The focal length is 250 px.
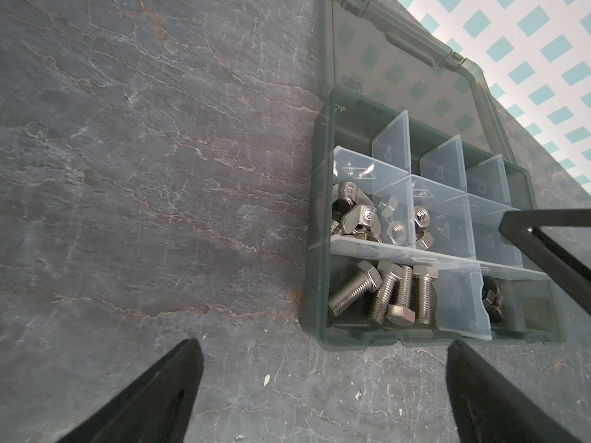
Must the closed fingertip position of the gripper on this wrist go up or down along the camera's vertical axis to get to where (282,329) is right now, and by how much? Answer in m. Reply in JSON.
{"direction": "down", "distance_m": 0.030}

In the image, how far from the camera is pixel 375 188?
23.9 centimetres

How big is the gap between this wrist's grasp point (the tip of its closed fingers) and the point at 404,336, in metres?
0.117

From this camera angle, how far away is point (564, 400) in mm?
290

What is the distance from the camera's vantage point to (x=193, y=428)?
166 millimetres

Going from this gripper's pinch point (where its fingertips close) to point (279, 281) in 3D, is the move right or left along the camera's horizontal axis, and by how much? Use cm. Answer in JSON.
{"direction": "left", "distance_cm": 2.1}

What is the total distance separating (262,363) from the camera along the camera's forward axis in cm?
18.7

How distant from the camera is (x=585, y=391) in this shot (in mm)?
309

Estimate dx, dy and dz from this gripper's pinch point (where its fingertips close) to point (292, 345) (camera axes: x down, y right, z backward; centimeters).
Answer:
(4.2, -1.0, -10.2)

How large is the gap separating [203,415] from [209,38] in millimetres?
284

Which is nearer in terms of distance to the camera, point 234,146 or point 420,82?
point 234,146

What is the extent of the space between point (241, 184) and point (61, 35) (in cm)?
15.8

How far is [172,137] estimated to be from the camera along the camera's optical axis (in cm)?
20.4

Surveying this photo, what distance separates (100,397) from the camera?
6.15 inches

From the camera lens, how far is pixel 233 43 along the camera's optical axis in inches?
9.57

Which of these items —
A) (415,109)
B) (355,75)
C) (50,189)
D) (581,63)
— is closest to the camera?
(50,189)

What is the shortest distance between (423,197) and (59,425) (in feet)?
0.989

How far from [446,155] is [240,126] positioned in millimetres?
217

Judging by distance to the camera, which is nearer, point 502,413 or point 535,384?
point 502,413

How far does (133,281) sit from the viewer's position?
0.174 metres

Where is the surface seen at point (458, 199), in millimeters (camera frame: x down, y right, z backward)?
(-20, 164, -232)

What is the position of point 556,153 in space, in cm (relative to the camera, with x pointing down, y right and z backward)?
(-13.8, 56.2, -47.1)

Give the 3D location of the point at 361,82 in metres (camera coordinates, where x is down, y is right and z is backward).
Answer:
(-0.147, 0.075, -0.268)

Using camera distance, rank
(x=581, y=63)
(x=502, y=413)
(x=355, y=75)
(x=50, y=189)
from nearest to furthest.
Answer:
1. (x=502, y=413)
2. (x=50, y=189)
3. (x=355, y=75)
4. (x=581, y=63)

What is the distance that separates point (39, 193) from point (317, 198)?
7.01 inches

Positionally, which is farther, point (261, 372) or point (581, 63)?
point (581, 63)

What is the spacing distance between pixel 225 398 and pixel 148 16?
28.9cm
